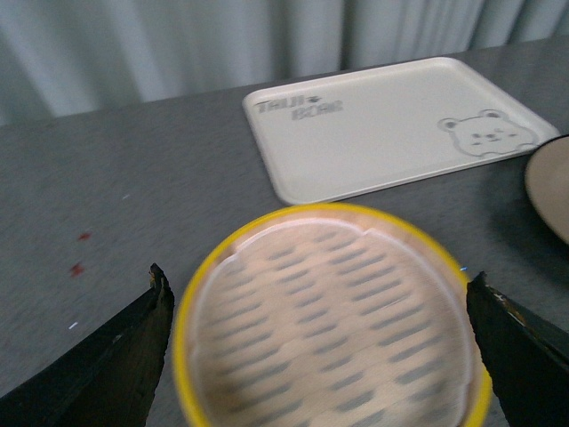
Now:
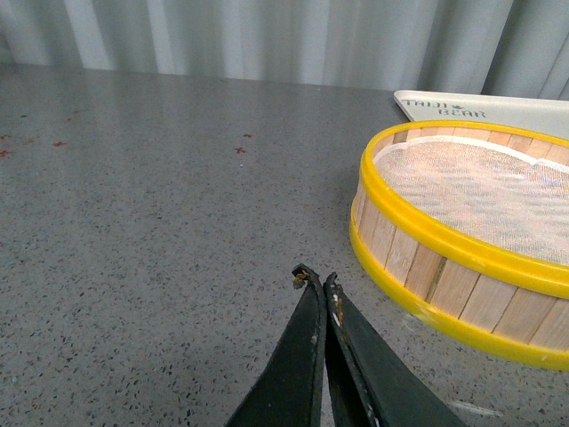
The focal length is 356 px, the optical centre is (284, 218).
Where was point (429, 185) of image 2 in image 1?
[264, 301]
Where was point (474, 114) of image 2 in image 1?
[330, 108]
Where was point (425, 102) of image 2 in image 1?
[280, 101]
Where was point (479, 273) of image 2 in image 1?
out of view
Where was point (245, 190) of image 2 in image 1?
hidden
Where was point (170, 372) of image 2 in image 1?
out of view
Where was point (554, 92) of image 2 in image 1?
[407, 49]
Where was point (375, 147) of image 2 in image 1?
[191, 301]
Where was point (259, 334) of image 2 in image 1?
out of view
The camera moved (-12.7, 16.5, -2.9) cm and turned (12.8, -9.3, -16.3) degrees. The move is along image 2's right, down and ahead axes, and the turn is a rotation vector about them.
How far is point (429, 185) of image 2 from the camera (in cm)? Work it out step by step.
In image 1: (264, 301)
Lens distortion: small
Corrected for the turn = (264, 301) rotated by (-12.8, 9.3, 16.3) degrees = (286, 388)
Disparity in y = 388 - 185 = 203 px
Pixels from centre = 388 - 218 = 170 px
Depth = (focal length · move down - pixels from centre · move ahead) / disparity = (356 · 16.5 - 170 · (-2.9)) / 203 = (5874 - (-493)) / 203 = 6367 / 203 = 31.4 cm
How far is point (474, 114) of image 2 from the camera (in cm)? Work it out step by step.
In image 1: (330, 108)
Lens distortion: small
Corrected for the turn = (330, 108) rotated by (-12.8, 9.3, 16.3) degrees = (405, 213)
Disparity in y = 213 - 114 = 99 px
Pixels from centre = 213 - 218 = -5 px
Depth = (focal length · move down - pixels from centre · move ahead) / disparity = (356 · 16.5 - (-5) · (-2.9)) / 99 = (5874 - 14.5) / 99 = 5859.5 / 99 = 59.2 cm
